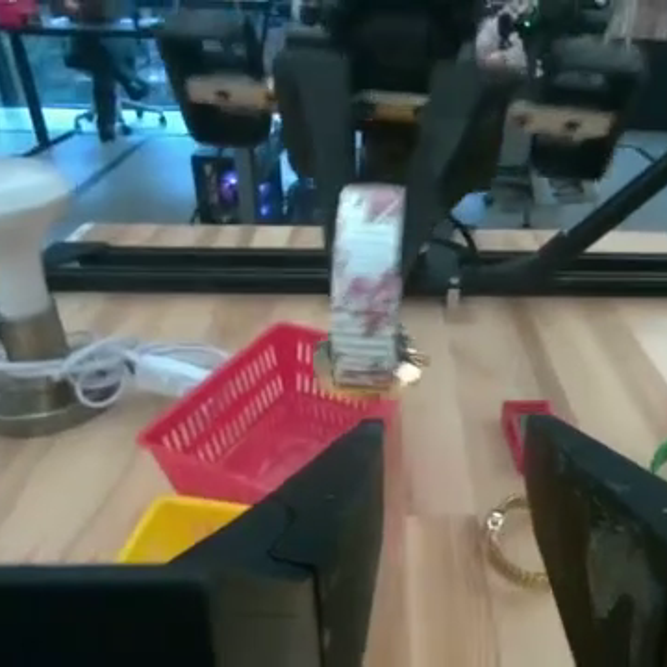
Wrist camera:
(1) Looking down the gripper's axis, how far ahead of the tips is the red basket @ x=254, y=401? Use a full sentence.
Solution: Counting only the direction the gripper points, the red basket @ x=254, y=401 is ahead of the jaw tips by 29.2 centimeters.
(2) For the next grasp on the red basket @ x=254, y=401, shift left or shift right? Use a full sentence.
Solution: For alignment with the red basket @ x=254, y=401, the direction of travel is left.
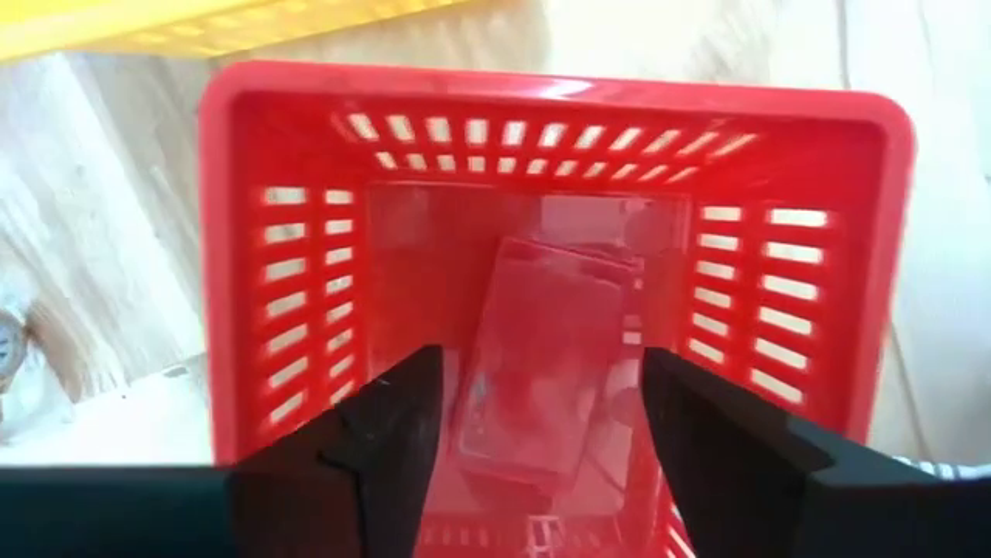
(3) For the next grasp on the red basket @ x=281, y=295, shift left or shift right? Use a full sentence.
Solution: For alignment with the red basket @ x=281, y=295, the direction of travel is left.
